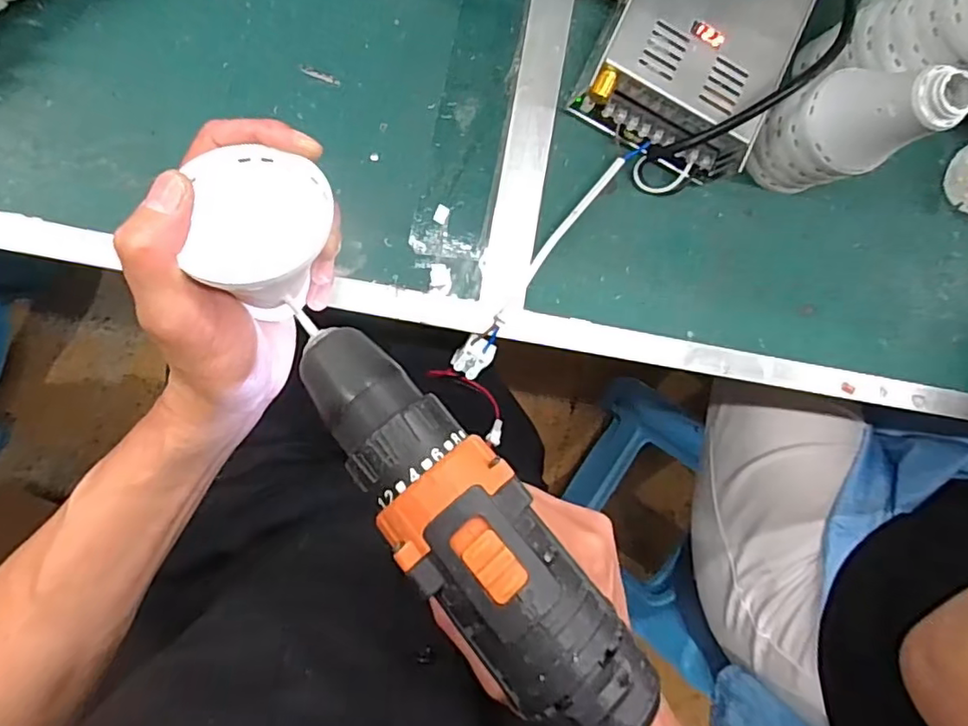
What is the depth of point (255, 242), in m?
0.236
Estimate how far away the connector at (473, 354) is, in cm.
41.3
